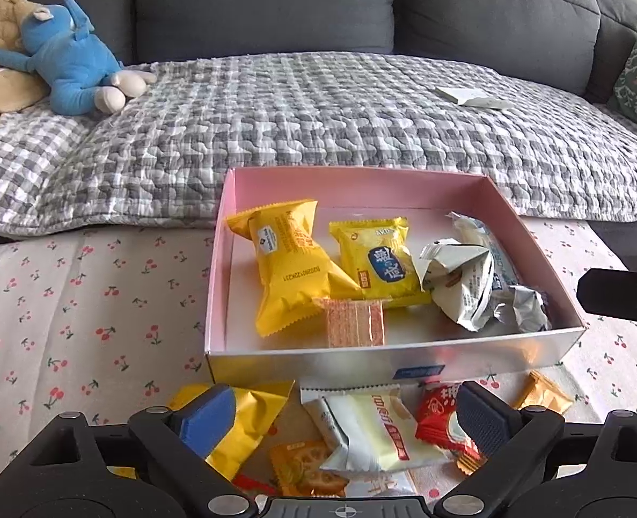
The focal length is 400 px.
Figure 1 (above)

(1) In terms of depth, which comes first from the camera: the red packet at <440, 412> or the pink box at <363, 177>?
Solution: The red packet
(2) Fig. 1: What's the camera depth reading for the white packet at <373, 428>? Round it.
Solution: ~8 inches
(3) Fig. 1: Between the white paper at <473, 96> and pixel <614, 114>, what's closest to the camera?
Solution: The white paper at <473, 96>
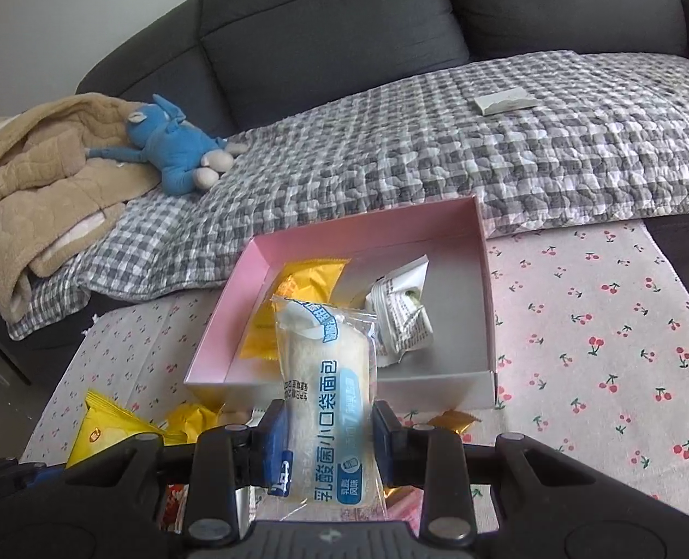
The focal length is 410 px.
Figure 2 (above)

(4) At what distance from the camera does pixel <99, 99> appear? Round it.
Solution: ~34 inches
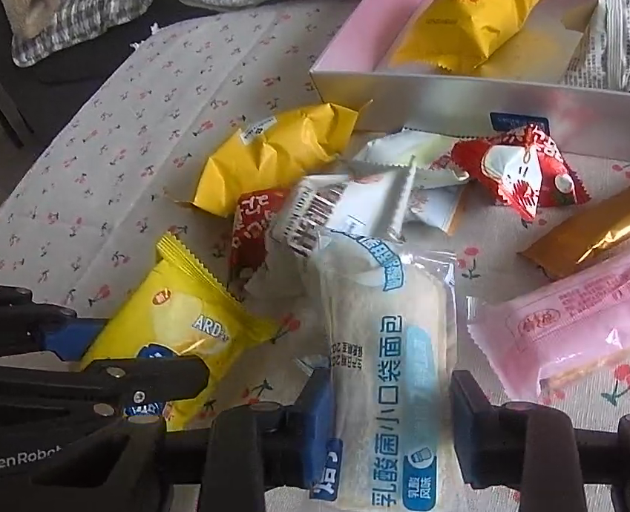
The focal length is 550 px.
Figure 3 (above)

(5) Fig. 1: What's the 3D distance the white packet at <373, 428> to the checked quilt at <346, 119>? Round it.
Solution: ~13 inches
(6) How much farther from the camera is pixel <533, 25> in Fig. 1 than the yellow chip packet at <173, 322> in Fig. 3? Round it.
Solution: 21 inches
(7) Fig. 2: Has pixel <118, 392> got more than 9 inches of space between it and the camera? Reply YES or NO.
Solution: YES
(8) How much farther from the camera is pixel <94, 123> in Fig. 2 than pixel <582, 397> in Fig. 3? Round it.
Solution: 28 inches
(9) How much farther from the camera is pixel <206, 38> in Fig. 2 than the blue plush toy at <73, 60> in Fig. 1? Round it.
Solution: 13 inches
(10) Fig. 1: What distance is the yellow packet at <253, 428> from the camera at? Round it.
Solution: ~8 inches
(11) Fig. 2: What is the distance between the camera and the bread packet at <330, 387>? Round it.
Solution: ~5 inches
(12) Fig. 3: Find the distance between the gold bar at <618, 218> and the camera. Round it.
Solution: ~8 inches
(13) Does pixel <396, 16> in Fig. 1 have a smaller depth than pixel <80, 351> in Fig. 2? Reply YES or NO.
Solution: NO
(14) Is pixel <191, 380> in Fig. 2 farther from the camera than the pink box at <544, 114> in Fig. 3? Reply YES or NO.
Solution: YES
